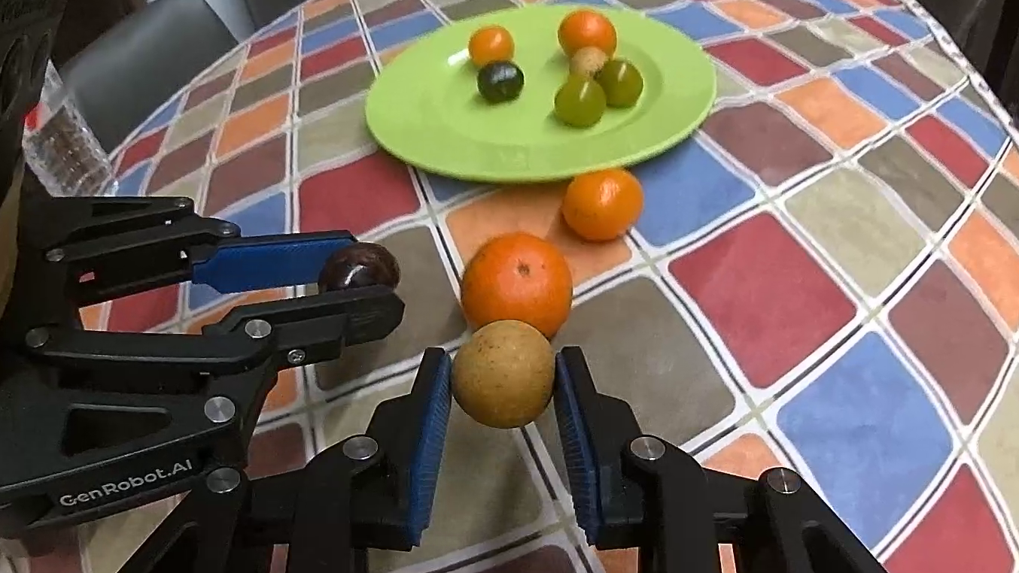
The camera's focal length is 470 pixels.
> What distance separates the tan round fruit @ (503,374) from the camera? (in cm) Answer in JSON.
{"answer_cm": 10.4}
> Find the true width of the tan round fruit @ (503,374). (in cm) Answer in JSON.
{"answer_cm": 2.5}
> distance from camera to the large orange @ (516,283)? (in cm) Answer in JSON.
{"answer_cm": 15.4}
